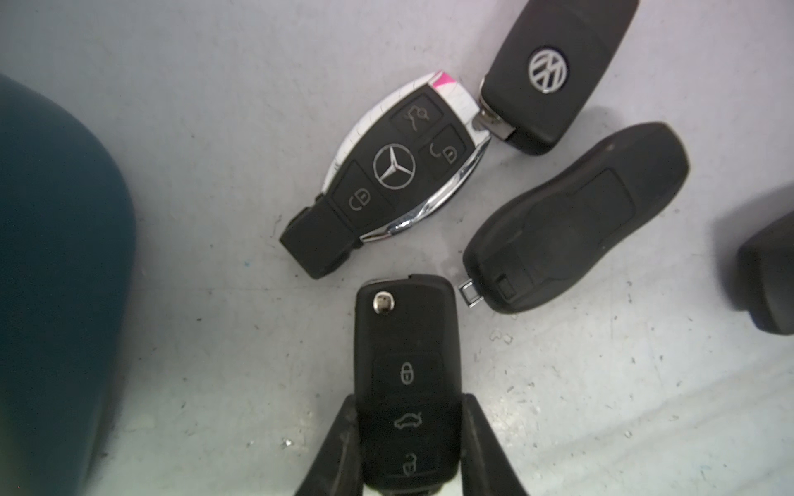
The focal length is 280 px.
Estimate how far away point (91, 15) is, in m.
0.09
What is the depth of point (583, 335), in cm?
10.4
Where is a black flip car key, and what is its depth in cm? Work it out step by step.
Pixel: (547, 236)
Edge pixels: (547, 182), (598, 259)
Span in the image = √((598 - 547)² + (259 - 182)²) = 92 px
Physical span ≈ 2.7 cm
Depth = focal length × physical span / span in the image = 280 × 2.7 / 92 = 8.2 cm
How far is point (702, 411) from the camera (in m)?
0.11
